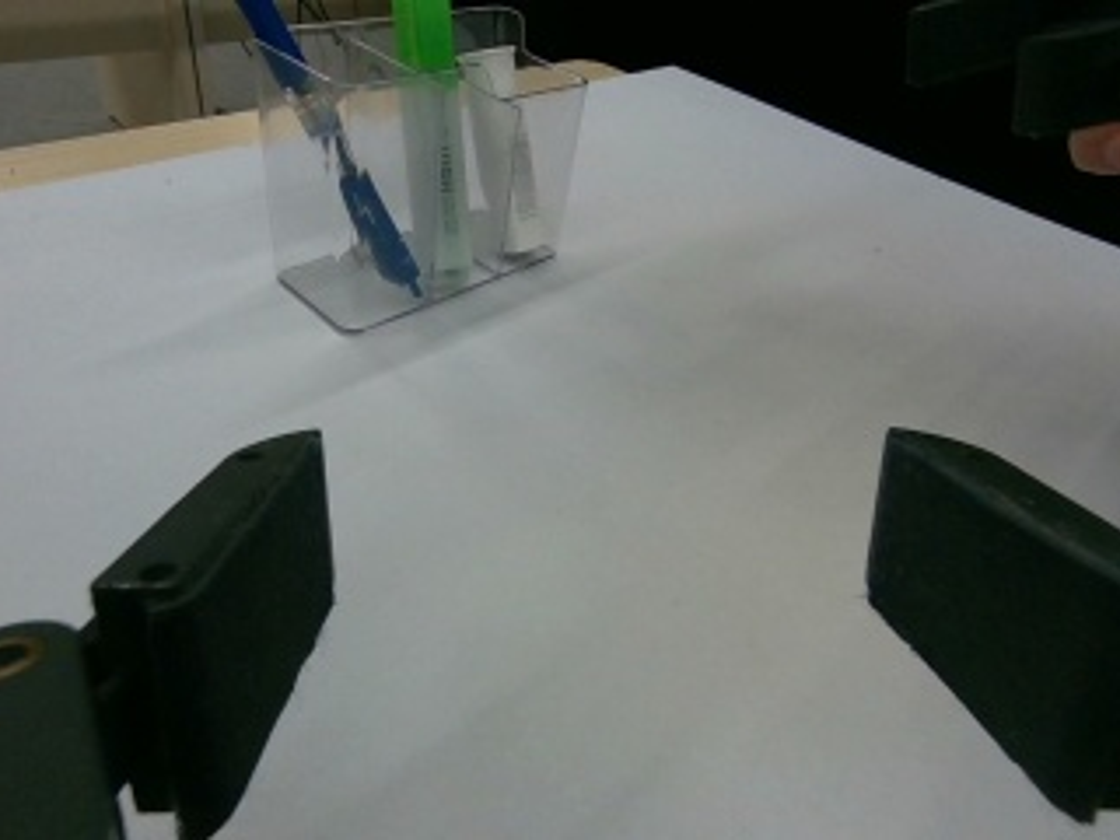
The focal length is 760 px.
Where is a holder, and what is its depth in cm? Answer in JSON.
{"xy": [414, 159], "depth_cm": 28.3}
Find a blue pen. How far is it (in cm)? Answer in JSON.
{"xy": [369, 218], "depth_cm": 28.4}
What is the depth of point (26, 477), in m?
0.237
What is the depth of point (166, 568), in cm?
6.8
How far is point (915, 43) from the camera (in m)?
0.259
